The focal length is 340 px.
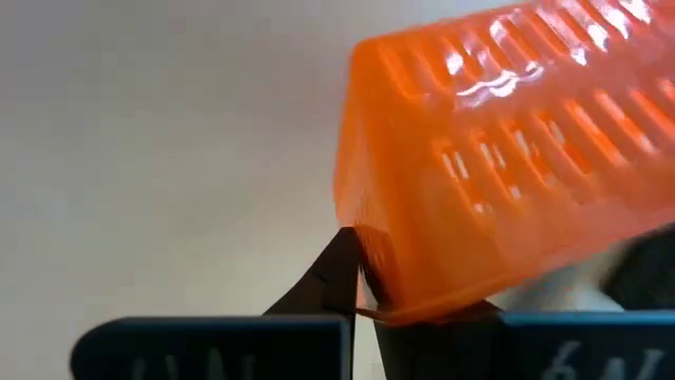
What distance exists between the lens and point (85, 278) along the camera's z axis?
0.15 meters

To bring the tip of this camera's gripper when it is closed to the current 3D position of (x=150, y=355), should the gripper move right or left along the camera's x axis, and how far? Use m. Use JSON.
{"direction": "left", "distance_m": 0.030}

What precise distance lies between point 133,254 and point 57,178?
4.5 centimetres

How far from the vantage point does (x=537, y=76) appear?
77 millimetres

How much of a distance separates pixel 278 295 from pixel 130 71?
14.0cm

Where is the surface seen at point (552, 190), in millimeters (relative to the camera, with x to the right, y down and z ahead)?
(42, 0, 67)

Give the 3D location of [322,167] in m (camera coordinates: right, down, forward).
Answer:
(-0.008, -0.012, 0.186)

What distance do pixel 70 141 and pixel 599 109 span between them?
0.17 meters

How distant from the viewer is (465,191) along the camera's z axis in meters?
0.07

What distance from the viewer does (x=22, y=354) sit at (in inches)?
5.99

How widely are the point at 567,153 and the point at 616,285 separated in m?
0.33

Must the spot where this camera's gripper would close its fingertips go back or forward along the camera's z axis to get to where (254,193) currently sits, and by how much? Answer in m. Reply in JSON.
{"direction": "forward", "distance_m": 0.065}

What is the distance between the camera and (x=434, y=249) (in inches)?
2.59

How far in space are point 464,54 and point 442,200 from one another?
0.123 feet

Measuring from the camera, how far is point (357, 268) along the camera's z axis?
78 mm

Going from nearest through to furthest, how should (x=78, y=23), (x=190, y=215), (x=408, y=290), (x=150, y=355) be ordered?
(x=150, y=355) → (x=408, y=290) → (x=78, y=23) → (x=190, y=215)

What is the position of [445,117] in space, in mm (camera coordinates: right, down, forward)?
(23, -15, 73)

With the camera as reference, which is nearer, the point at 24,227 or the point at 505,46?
the point at 505,46

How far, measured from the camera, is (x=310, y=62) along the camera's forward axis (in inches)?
6.32

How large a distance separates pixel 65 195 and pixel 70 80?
0.04 m

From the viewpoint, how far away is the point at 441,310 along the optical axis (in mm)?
60

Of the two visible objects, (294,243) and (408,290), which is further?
(294,243)

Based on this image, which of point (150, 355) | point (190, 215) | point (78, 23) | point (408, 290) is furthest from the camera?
point (190, 215)

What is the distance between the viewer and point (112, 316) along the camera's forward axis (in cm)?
16.4

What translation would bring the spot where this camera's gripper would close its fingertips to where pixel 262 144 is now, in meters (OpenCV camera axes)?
(-0.046, -0.041, 0.056)

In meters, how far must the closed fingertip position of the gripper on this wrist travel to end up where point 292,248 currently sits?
0.10
